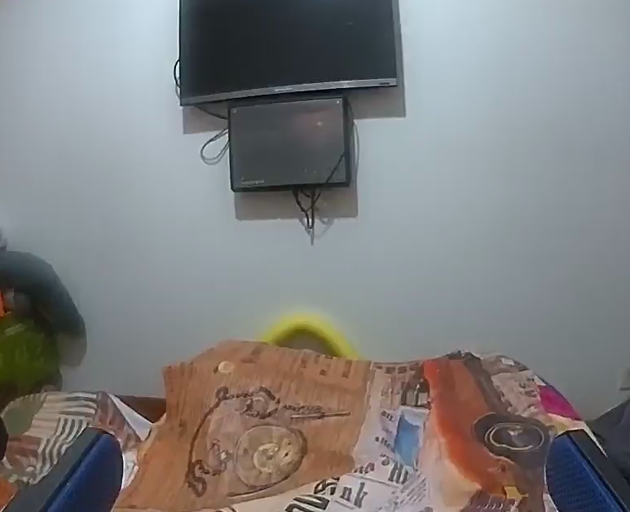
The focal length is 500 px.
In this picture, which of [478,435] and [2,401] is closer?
[478,435]

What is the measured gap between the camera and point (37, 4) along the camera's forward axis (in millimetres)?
1719

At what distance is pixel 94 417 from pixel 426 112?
1340mm

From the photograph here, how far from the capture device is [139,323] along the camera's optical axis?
71.26 inches

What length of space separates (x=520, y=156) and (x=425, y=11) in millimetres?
578

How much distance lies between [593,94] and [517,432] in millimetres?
1245

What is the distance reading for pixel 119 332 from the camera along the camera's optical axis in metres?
1.83

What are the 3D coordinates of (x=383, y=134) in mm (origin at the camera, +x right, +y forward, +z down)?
(220, 1598, -395)

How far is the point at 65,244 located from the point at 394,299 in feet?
4.17

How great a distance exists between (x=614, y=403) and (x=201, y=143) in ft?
5.87

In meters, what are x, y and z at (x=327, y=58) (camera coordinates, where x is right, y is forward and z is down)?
(0.036, 1.524, -0.632)

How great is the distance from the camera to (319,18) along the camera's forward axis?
150.9cm

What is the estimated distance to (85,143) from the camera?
5.752 ft

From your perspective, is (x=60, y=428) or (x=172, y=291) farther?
(x=172, y=291)

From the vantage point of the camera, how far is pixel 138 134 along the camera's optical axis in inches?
67.66

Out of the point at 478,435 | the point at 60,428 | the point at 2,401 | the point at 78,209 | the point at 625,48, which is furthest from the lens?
the point at 78,209

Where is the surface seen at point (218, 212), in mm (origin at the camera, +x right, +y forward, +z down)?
(-334, 1714, -152)

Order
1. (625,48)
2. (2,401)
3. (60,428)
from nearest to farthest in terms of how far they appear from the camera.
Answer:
(60,428) → (2,401) → (625,48)

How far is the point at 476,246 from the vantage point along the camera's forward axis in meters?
1.60

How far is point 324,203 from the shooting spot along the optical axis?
1.66 metres

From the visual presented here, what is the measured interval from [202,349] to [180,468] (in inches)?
40.10

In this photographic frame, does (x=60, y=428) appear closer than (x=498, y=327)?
Yes

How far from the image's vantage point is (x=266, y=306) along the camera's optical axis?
1.73 m
